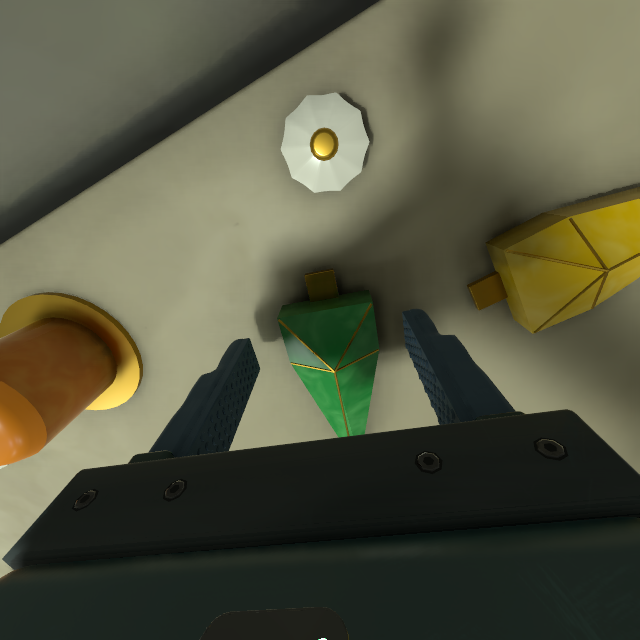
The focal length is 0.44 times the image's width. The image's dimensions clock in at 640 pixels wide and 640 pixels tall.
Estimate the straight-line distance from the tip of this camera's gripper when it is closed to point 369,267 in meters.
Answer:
0.05

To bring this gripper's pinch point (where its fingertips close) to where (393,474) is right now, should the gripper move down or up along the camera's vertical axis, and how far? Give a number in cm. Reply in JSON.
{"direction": "down", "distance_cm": 1.7}

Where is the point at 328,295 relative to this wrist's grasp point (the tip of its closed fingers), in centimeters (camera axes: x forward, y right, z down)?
(1.1, 0.1, -2.5)

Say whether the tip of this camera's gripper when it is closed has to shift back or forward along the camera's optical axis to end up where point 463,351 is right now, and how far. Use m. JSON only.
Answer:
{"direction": "back", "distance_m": 0.049}

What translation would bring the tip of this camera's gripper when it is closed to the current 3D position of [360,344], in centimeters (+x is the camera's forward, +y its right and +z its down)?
(0.2, 1.7, 0.2)

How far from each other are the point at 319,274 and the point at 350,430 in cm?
9.6

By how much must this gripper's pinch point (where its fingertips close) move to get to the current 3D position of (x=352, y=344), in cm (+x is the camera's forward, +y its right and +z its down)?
(0.0, 1.3, 0.2)

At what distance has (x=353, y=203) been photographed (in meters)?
0.15

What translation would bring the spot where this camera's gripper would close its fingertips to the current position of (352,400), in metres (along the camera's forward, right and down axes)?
(0.017, 0.015, 0.035)

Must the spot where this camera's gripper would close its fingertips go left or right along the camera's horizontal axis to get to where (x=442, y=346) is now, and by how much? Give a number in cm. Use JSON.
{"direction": "right", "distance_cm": 4.1}

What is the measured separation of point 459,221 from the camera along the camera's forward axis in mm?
148

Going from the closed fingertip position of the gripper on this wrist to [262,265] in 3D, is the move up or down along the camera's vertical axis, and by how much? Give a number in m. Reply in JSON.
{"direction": "up", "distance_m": 0.041}

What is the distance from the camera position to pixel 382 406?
0.20 m

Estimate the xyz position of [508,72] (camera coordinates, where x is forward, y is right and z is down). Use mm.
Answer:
(122, 78, -102)

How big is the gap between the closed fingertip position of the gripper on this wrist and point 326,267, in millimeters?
40

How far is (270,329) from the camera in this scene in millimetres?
179

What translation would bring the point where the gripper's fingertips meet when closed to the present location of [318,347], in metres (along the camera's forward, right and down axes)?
(0.001, -0.005, 0.003)

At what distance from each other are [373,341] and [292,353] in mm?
44

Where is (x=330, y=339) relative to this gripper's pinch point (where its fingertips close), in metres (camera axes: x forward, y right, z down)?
(0.000, 0.002, -0.001)
